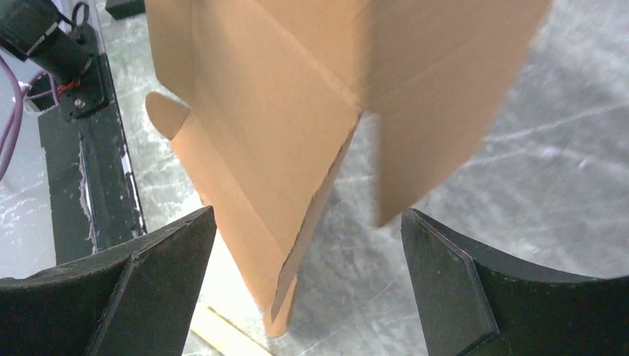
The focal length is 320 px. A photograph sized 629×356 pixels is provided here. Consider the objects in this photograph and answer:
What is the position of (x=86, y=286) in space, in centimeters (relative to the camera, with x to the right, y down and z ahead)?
(-5.0, 2.3, 6.8)

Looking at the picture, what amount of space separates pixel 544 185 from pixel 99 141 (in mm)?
559

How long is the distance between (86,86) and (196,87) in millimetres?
251

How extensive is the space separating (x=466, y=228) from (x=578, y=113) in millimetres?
175

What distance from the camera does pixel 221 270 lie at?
34.8cm

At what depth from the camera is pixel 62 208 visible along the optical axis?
0.42m

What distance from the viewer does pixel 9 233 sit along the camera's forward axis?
42.2 centimetres

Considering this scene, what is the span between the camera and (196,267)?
0.13 m

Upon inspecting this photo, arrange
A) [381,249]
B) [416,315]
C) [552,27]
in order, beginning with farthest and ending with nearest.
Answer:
[552,27] → [381,249] → [416,315]

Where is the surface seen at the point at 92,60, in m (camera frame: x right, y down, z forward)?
(-0.368, -0.187, 0.514)

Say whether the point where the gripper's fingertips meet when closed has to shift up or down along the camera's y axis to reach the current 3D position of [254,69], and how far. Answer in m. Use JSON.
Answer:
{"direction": "up", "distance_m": 0.102}

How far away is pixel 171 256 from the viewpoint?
4.16 inches

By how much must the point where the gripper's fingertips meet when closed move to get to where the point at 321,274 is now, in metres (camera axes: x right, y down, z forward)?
(0.007, 0.080, 0.176)

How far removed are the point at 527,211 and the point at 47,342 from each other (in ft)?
1.16

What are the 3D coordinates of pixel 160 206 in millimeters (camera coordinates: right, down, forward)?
(-197, 37, 395)

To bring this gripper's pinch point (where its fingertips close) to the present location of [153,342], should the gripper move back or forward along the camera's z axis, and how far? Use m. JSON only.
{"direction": "back", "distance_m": 0.055}

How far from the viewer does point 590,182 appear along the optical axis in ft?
1.01

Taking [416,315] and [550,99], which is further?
[550,99]

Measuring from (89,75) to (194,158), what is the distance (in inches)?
10.67

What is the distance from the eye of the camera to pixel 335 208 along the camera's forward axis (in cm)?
34.9

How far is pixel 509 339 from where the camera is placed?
0.215 feet

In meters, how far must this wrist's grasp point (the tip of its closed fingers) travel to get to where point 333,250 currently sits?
0.19

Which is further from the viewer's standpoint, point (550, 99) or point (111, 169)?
point (111, 169)

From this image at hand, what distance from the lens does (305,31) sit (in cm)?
19.4

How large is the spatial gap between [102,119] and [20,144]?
13.9 centimetres

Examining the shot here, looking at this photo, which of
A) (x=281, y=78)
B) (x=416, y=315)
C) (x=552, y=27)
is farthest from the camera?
(x=552, y=27)

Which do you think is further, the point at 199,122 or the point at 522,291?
the point at 199,122
